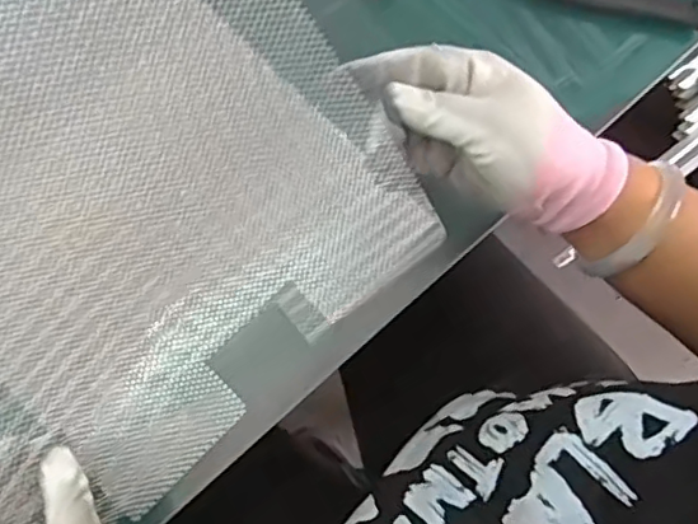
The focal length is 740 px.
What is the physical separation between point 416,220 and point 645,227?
0.123m

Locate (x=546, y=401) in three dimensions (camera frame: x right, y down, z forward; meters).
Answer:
(0.090, 0.064, 0.343)

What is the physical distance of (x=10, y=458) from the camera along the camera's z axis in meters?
0.354

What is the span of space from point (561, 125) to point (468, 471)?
188mm

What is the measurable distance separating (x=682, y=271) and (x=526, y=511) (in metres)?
0.195

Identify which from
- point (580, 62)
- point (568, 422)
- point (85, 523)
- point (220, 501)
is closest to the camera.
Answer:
point (568, 422)

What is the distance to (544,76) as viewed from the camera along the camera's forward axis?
0.919 metres

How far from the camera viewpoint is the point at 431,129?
0.386 metres

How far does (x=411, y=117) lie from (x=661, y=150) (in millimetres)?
464

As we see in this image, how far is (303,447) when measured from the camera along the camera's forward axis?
897 mm

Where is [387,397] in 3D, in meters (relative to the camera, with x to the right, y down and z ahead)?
(0.035, 0.130, 0.710)

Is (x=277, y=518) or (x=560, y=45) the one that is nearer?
(x=277, y=518)

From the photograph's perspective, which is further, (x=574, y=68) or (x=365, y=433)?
(x=574, y=68)

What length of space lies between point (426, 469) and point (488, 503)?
0.126 feet

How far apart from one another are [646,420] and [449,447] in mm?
95

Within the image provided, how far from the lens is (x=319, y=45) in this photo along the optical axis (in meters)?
0.356

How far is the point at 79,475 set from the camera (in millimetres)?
366

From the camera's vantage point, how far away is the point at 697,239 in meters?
0.413

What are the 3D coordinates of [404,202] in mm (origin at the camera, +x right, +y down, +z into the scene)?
(30, -32, 403)

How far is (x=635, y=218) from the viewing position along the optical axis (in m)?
0.411

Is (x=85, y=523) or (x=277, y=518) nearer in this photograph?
(x=85, y=523)

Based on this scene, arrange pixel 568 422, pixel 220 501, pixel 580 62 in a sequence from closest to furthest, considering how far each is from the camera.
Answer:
pixel 568 422 < pixel 220 501 < pixel 580 62

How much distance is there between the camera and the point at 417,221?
410 millimetres
